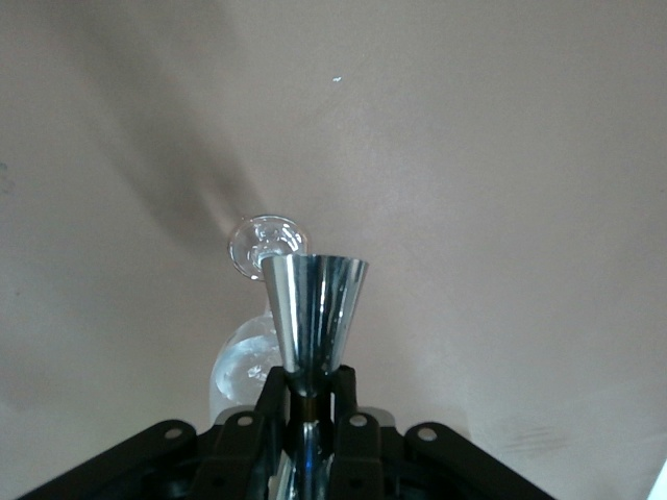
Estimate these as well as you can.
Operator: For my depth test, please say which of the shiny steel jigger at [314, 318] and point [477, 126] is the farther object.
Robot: point [477, 126]
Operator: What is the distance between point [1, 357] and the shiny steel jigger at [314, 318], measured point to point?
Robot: roughly 15.8 inches
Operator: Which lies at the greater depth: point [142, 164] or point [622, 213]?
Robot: point [622, 213]
